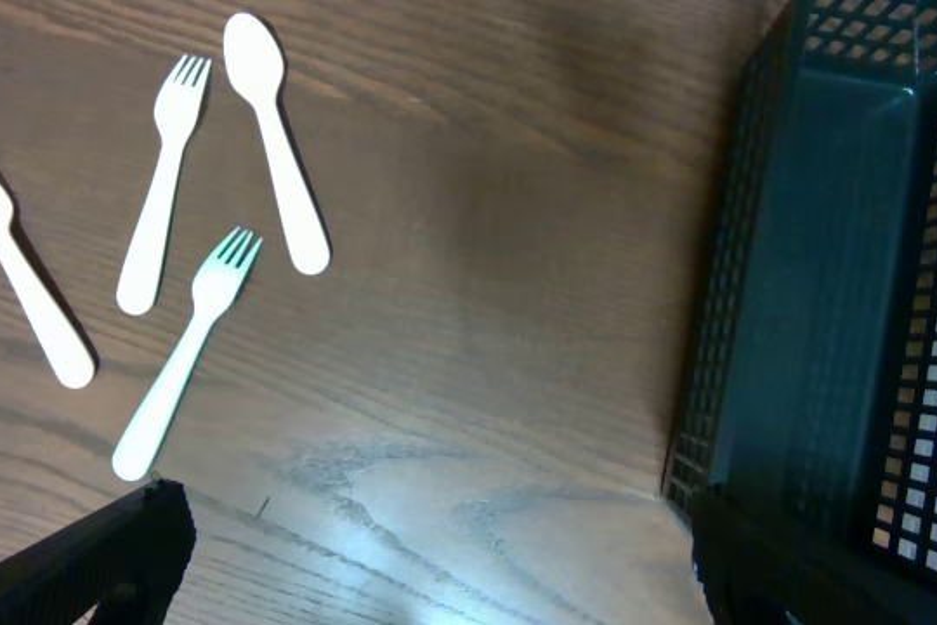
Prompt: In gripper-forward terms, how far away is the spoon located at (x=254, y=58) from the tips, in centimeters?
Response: 29.8 cm

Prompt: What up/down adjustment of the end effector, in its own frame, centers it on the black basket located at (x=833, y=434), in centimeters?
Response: 12.1 cm down

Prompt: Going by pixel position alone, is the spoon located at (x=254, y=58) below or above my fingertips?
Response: Above

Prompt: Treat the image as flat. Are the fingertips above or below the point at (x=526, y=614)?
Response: Above

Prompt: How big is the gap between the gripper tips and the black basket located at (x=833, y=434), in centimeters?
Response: 30.5 cm

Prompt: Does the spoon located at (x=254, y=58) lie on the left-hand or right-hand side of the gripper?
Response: Left

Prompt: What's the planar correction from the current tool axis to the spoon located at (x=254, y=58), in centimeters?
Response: 10.8 cm left, 6.2 cm up

